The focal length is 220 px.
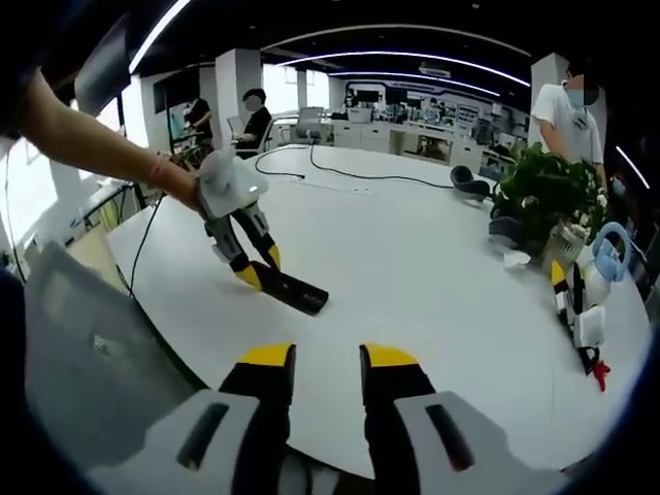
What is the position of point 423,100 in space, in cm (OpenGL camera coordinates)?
(232.4, 357.7, -403.8)

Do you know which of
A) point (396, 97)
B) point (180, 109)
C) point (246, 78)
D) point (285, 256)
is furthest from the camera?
point (396, 97)

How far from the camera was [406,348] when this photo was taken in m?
0.240

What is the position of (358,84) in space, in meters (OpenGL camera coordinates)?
(0.861, 4.634, -4.859)

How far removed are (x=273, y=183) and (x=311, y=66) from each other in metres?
6.244

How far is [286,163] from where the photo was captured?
2.949 ft

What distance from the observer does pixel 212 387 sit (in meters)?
0.193

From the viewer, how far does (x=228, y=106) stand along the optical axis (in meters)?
3.449

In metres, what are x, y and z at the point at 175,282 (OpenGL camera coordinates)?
(-0.284, -0.065, -0.330)

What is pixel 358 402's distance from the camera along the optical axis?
189 millimetres

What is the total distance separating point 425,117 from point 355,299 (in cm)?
544.2

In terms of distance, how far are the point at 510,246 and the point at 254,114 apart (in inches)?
102.55

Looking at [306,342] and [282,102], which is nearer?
[306,342]

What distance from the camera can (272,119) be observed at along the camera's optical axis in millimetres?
2077

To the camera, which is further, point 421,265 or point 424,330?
point 421,265

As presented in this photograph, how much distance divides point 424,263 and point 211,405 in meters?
0.380

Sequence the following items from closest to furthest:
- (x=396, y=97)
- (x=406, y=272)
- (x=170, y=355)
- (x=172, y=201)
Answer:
(x=170, y=355), (x=406, y=272), (x=172, y=201), (x=396, y=97)

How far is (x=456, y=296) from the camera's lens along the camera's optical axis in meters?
0.299

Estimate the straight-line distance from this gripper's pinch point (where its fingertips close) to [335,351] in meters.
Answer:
0.135

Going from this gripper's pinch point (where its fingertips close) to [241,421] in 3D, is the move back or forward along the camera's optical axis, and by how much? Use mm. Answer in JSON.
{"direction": "back", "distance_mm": 80}

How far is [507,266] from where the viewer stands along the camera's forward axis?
1.085ft

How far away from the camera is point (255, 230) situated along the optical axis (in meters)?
0.307

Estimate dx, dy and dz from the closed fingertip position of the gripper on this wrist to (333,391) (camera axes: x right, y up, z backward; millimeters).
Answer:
(-5, -104, -74)

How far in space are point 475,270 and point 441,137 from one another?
249.0 centimetres

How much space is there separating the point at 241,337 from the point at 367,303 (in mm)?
181

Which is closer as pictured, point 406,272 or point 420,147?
point 406,272

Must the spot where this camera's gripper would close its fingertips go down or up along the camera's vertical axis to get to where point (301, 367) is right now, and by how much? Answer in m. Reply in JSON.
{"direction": "down", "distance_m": 0.086}
